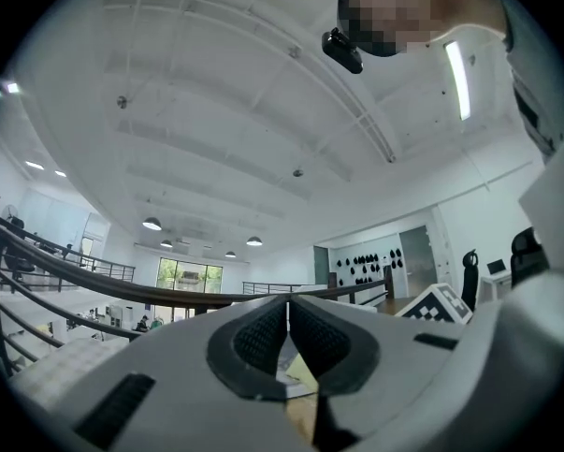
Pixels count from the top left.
- Let me know the depth of point (254, 161). A rough figure will do. Reply in plain English.
- Roughly 10 ft.
- Estimate depth: point (209, 271). A rough figure will do. Reply in plain English.
- It's roughly 20 ft from the lens.
- Depth of point (217, 190) minus depth of point (362, 106)? A rough figure will do. Reply in plain English.
- 9 ft more distance.
- Give the depth of point (202, 107) relative to the camera. A rough figure will do. Reply in plain English.
- About 6 ft.
